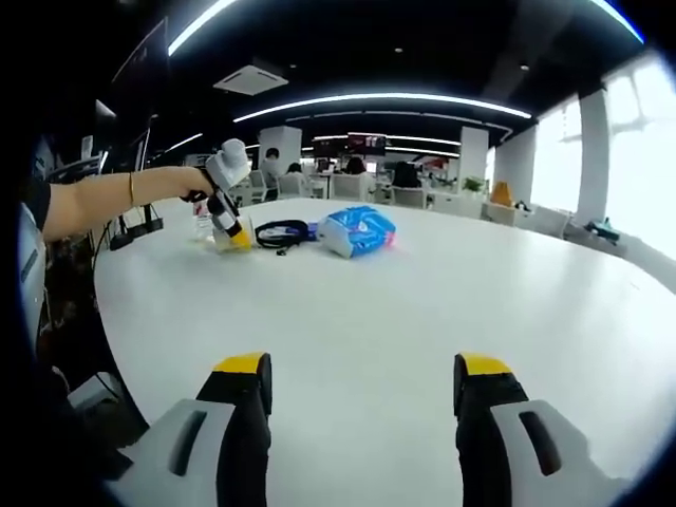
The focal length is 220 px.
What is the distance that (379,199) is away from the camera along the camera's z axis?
11.580 ft

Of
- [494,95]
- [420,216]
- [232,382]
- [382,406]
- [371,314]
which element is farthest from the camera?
[494,95]

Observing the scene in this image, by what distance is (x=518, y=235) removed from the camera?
0.749 m

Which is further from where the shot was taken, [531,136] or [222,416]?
[531,136]

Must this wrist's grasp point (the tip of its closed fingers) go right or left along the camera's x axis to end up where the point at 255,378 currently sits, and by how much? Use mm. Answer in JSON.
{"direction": "left", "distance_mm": 56}

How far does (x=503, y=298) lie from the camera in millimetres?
287

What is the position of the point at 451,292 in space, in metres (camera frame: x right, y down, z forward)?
(0.139, 0.053, 0.308)

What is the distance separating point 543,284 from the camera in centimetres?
32.9

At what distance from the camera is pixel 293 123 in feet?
16.286

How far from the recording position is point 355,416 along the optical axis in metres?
0.128

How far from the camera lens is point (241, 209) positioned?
92.2cm

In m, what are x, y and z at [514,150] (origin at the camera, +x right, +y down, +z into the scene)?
(3.429, -2.307, 3.576)

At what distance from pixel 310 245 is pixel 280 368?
13.02 inches

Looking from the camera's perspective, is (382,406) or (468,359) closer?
(468,359)

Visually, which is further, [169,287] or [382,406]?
[169,287]

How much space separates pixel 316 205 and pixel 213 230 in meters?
0.682

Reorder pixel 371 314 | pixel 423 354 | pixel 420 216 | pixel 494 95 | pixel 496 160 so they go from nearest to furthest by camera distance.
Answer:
1. pixel 423 354
2. pixel 371 314
3. pixel 420 216
4. pixel 494 95
5. pixel 496 160

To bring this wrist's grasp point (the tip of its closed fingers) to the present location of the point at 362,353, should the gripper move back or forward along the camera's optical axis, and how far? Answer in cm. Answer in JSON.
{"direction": "forward", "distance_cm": 6.5}

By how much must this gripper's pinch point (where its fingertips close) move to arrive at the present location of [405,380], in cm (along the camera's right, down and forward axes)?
(2.8, 4.8, 3.4)

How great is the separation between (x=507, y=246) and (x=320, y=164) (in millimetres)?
4918

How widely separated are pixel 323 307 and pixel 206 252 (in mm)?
323

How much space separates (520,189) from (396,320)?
185.01 inches

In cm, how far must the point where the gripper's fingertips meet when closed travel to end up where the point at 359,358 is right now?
7.0

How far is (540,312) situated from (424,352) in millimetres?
216

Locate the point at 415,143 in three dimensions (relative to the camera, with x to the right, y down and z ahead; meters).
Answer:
(1.447, -2.827, 4.951)

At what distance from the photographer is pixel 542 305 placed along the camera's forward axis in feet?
0.853

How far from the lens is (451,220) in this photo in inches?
34.80
